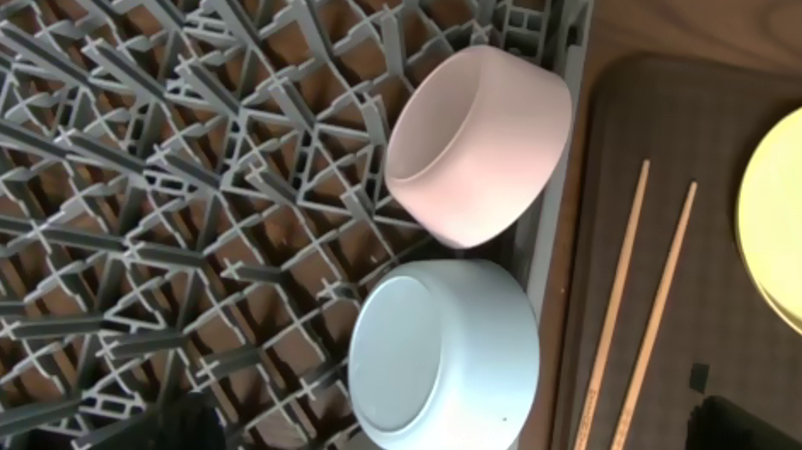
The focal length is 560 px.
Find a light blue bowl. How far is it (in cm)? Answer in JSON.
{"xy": [442, 363], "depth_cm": 26.0}
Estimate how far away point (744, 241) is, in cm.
38.8
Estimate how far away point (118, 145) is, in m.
0.378
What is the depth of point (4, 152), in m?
0.378
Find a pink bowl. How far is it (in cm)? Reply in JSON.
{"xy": [478, 147], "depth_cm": 27.2}
